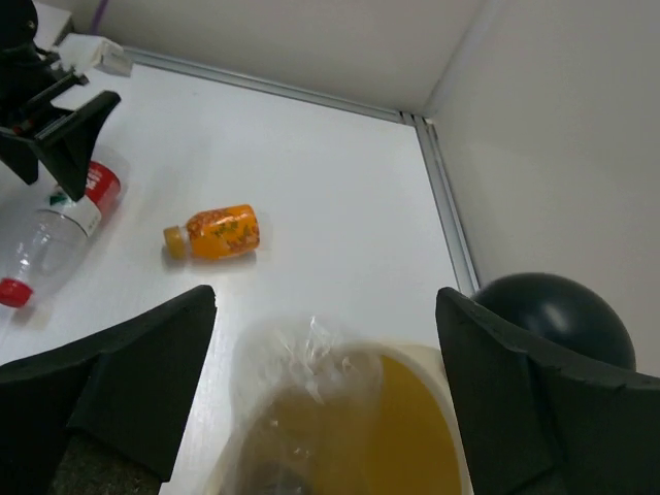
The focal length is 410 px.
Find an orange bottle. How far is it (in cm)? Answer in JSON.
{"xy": [217, 234], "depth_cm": 52.1}
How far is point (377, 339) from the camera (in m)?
0.567
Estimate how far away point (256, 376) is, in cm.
48.4
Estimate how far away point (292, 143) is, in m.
0.738
